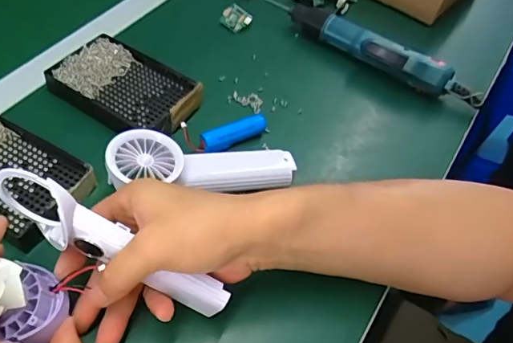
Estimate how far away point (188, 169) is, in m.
0.382
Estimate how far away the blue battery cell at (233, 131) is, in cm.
44.0
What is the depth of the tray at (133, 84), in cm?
46.3
